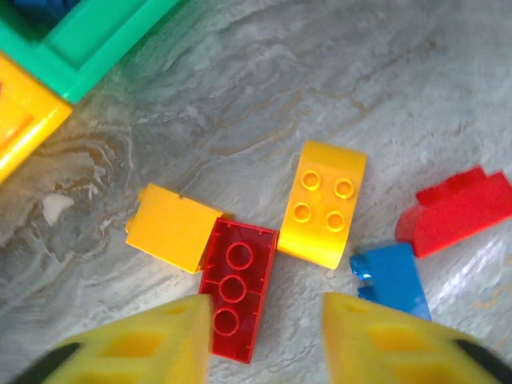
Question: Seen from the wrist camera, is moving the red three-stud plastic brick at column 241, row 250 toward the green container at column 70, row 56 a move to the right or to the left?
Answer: left

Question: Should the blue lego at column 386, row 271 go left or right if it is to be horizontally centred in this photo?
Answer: left

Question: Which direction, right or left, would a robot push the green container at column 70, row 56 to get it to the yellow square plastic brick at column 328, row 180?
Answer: right

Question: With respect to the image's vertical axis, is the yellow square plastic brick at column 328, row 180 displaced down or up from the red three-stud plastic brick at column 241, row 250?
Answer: up

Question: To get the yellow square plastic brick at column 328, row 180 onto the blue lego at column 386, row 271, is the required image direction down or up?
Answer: down

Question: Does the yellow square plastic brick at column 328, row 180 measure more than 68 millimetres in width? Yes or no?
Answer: no

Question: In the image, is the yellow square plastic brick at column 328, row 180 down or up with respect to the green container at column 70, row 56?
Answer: down

